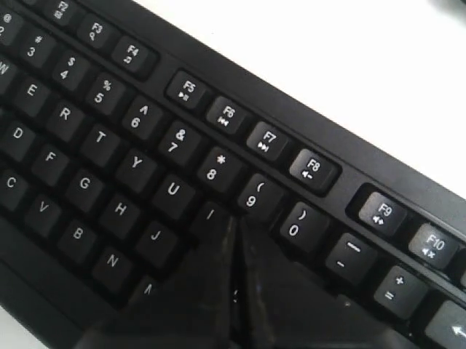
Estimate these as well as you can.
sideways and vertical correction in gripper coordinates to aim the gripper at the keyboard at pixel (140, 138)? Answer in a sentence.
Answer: To line the gripper up with the keyboard at pixel (140, 138) in its own frame, it should move 3.9 centimeters left and 3.1 centimeters up.
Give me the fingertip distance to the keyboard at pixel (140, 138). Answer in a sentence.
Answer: The gap between the jaw tips and the keyboard is about 6.3 centimeters.
